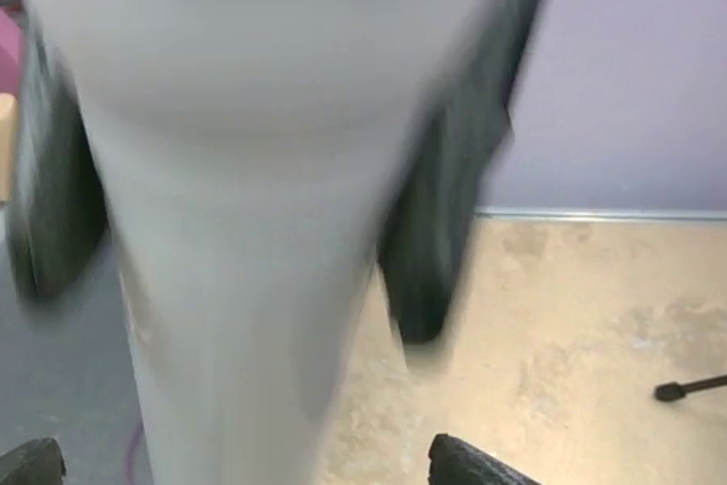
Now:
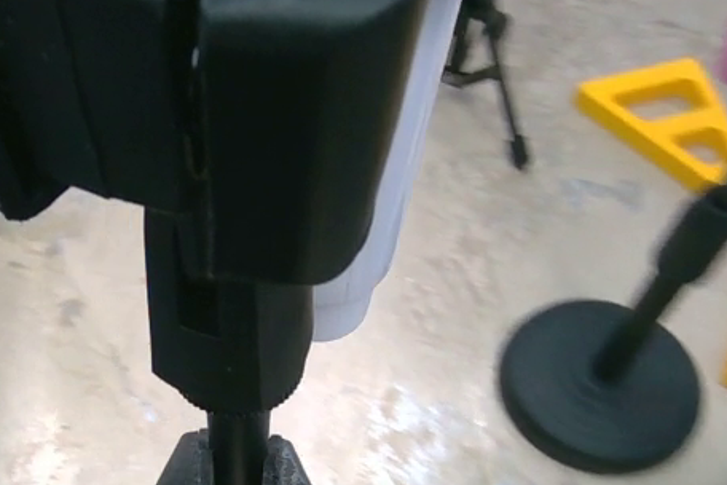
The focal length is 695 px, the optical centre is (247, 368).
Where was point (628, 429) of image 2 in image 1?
out of view
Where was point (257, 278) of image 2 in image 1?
moved
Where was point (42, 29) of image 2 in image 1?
moved
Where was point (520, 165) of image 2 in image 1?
out of view
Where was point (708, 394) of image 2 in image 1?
out of view
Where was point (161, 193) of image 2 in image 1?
moved
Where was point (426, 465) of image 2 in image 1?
out of view
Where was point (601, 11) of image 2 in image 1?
out of view
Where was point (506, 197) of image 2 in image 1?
out of view
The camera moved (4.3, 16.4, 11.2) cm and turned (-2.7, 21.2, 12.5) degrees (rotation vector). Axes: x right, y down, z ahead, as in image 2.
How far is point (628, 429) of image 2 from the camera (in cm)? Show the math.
Same point in image 1: out of view, so can't triangulate
Estimated depth: about 36.6 cm
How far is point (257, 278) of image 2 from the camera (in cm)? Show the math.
Same point in image 1: it moved, so can't triangulate
Estimated depth: about 7.7 cm
